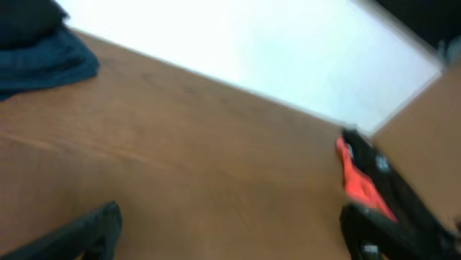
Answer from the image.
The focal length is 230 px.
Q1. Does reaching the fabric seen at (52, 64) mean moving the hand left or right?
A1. Left

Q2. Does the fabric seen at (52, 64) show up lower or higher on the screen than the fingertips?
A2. Higher

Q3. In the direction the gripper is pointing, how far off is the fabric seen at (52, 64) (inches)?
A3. 12.0 inches

